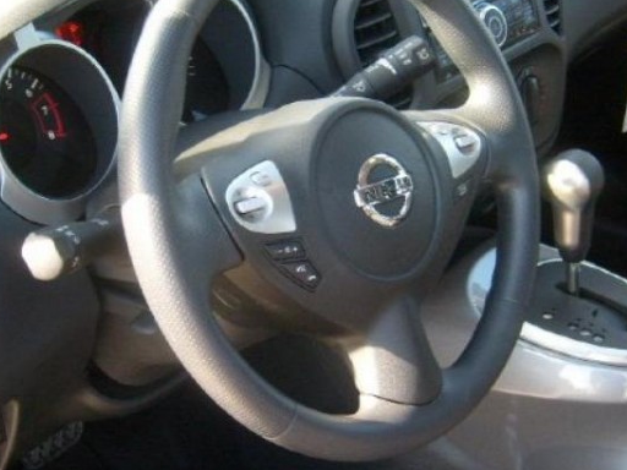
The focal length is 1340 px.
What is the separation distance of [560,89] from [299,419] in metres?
0.97

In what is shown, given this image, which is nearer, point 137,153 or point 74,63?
point 137,153

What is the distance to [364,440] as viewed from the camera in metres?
1.08

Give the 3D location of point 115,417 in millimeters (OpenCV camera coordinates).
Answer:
(-222, 205, 1503)

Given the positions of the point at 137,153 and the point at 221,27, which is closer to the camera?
the point at 137,153

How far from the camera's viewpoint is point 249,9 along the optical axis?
4.81ft

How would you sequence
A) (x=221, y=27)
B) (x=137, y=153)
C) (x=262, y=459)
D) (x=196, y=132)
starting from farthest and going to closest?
(x=262, y=459) > (x=221, y=27) > (x=196, y=132) > (x=137, y=153)

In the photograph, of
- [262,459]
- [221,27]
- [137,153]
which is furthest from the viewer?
[262,459]

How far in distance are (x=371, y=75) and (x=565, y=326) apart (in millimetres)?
427

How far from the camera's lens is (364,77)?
4.05 feet

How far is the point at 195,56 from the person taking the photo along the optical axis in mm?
1428

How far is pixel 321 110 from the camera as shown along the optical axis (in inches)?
44.9

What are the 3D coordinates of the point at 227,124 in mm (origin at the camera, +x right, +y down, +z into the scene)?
(-76, -98, 1186)

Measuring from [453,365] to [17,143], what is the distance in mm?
443

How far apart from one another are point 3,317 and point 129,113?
0.26 meters

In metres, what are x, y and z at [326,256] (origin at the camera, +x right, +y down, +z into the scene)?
(0.01, 0.02, 1.10)

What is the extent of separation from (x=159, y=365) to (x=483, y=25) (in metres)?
0.47

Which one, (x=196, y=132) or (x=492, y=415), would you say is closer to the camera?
(x=196, y=132)

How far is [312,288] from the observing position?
1094 mm

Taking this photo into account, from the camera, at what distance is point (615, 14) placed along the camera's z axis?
78.8 inches

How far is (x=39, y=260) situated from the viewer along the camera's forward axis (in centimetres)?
101

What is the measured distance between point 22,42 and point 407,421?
1.52 feet

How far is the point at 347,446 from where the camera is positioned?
107 cm
